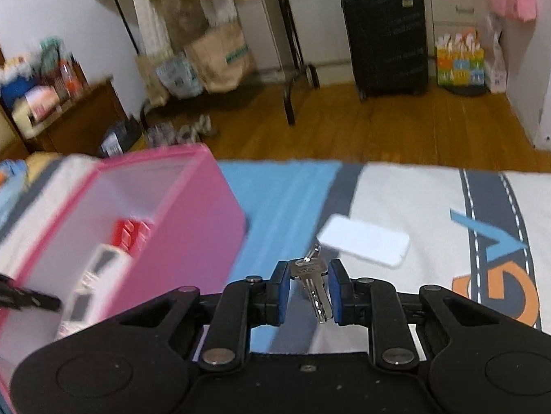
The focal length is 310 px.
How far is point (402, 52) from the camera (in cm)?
118.1
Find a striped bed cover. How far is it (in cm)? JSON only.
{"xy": [434, 211], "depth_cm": 28.8}
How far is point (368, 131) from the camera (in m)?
1.197
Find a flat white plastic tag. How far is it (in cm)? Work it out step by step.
Position in the image: (363, 240)
Opposite edges: (320, 229), (407, 253)
Apparent size = sqrt((407 - 320)^2 + (253 - 229)^2) = 90 px
True size: about 8.7 cm
Depth = focal length * true size / apparent size = 310 * 8.7 / 90 = 30.0 cm
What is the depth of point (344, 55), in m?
1.432
